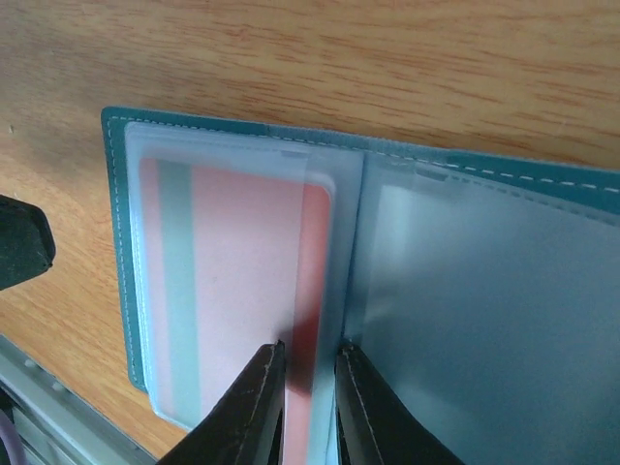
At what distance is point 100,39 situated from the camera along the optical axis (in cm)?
11.5

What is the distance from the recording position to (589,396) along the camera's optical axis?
0.238 feet

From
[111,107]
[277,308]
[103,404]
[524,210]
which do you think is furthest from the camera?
[103,404]

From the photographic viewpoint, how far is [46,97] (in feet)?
0.45

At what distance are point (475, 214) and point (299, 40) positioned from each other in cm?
5.3

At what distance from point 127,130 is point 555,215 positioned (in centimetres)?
10.3

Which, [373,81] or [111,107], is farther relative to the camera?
[111,107]

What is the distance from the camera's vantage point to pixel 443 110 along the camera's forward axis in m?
0.07

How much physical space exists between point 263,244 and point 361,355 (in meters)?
0.03

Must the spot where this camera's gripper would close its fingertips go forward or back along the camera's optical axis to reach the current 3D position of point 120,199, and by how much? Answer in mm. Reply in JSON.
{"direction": "forward", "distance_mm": 33}

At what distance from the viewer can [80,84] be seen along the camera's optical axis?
0.410 feet

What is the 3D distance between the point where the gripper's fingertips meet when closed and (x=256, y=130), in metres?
0.06

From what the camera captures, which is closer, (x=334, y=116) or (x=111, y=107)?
(x=334, y=116)

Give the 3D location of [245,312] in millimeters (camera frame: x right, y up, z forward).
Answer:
(-16, -21, 99)

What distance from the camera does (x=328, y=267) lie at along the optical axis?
3.37 inches

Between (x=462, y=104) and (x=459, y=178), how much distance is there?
0.56 inches

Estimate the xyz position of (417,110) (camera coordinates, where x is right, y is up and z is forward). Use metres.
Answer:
(0.022, 0.024, 0.076)

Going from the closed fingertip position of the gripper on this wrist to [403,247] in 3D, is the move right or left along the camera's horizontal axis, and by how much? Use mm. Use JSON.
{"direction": "right", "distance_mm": 20}

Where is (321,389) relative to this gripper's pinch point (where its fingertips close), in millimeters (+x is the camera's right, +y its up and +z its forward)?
(3, -6, 0)

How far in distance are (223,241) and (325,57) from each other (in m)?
0.05

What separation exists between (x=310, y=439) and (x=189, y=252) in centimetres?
5.9

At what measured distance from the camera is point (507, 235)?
7.2 cm

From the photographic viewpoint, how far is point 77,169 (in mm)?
139

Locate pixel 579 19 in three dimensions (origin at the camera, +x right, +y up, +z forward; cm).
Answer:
(4.4, 3.4, 6.1)

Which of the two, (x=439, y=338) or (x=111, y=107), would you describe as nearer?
(x=439, y=338)

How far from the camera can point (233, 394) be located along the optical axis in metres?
0.07

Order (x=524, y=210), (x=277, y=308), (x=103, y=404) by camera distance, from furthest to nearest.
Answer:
1. (x=103, y=404)
2. (x=277, y=308)
3. (x=524, y=210)
